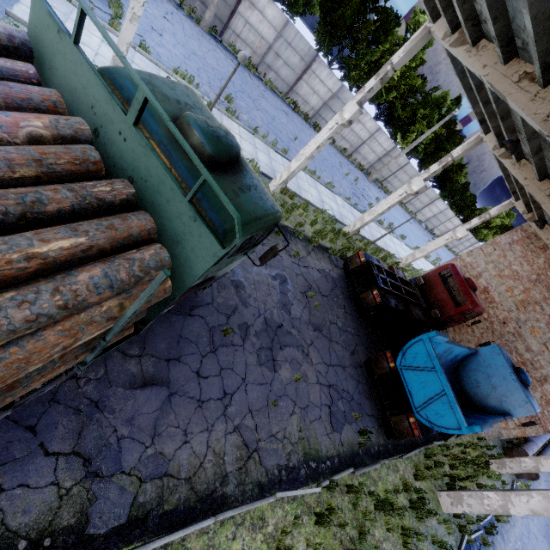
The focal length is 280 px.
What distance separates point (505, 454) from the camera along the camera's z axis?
16.7 m

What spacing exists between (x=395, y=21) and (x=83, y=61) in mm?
26968

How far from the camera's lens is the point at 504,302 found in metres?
16.3

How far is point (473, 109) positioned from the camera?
1099 cm

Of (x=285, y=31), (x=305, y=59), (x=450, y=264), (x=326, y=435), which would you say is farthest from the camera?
(x=305, y=59)

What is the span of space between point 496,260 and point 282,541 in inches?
747

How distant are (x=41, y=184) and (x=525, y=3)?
7.56 m

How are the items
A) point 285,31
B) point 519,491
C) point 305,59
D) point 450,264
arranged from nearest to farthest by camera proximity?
point 519,491, point 450,264, point 285,31, point 305,59

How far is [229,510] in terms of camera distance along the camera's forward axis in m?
5.22

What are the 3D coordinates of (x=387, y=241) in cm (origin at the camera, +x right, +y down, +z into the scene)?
(909, -268, 2230)

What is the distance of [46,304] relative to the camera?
192 cm

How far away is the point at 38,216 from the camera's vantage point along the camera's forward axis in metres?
2.19

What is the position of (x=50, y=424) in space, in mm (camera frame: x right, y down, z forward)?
(-3483, 2324, 4262)

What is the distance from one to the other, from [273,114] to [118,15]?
32.0 ft

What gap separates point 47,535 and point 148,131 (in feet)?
18.3

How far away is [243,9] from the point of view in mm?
17391

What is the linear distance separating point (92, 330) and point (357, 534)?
8.62 meters

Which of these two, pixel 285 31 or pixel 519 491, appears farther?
pixel 285 31

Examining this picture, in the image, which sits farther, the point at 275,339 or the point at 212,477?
the point at 275,339

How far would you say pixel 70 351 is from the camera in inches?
104

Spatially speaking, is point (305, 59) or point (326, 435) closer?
point (326, 435)

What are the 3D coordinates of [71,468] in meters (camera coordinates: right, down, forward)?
(-3.10, 2.95, 4.19)

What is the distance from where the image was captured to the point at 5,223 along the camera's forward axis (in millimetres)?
2033
